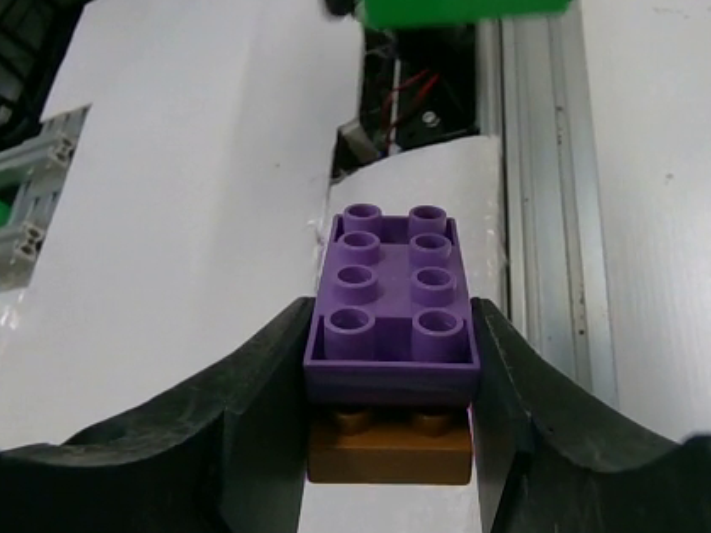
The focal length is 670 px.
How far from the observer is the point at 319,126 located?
0.59 meters

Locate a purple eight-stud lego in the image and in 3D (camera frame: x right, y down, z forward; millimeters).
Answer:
(392, 302), at (8, 7, 134)

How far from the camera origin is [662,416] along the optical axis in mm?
349

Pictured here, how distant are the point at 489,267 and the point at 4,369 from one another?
0.49 meters

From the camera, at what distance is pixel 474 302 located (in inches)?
5.38

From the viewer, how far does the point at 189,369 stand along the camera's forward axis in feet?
1.80

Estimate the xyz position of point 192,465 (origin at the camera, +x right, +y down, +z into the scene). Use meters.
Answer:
(-0.016, 0.020, 0.069)

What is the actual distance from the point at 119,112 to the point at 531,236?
532 mm

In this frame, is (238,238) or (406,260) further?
(238,238)

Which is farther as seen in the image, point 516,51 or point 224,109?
point 224,109

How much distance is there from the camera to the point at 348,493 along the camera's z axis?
42.6 cm

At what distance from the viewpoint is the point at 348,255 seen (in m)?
0.15

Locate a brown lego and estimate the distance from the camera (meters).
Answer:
(391, 448), 0.125 meters

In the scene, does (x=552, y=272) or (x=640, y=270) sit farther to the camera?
(x=552, y=272)

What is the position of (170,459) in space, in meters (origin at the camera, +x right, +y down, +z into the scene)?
(-0.017, 0.018, 0.066)

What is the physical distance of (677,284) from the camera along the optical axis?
0.37m

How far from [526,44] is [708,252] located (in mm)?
236

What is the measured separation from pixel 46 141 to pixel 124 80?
0.370 ft

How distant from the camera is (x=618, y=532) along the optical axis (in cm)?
4.5
